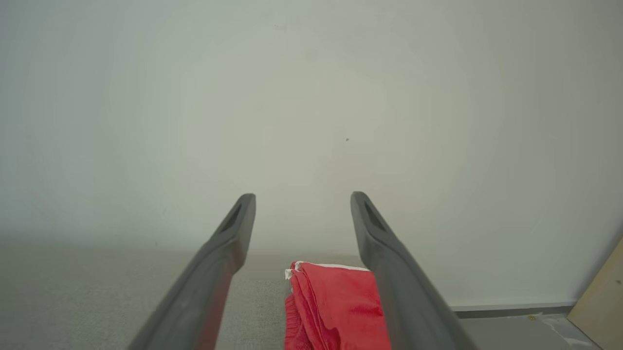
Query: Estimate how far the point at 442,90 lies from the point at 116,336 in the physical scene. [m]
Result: Estimated: 0.694m.
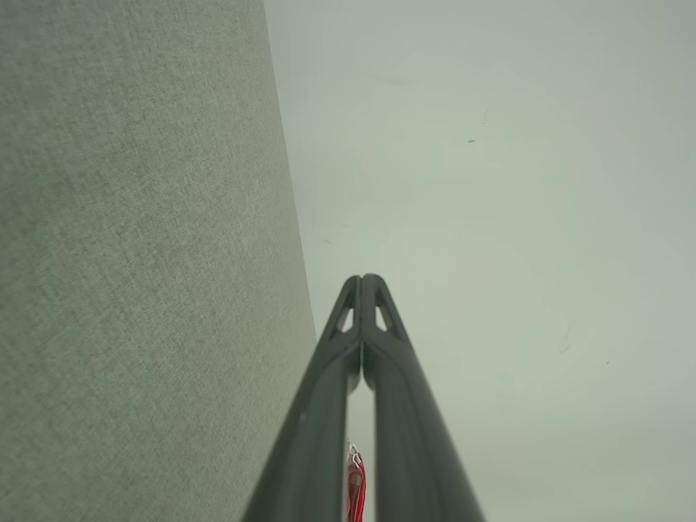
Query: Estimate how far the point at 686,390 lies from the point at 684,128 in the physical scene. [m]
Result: Estimated: 0.395m.
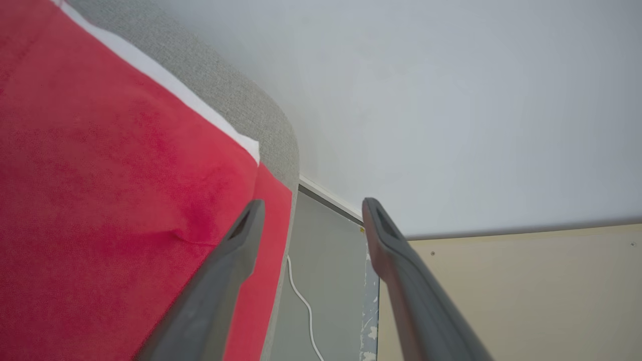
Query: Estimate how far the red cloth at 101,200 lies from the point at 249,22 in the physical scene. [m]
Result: Estimated: 0.315m.
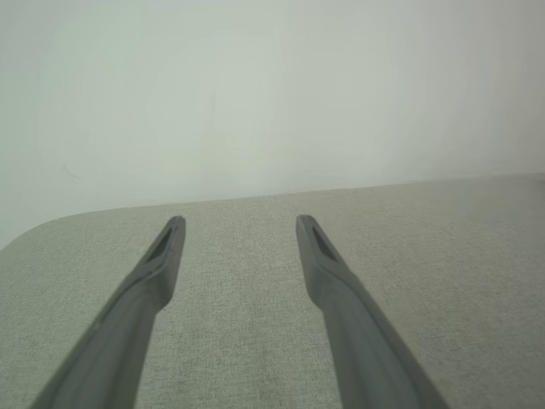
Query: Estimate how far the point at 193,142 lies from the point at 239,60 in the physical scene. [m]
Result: Estimated: 0.186m.
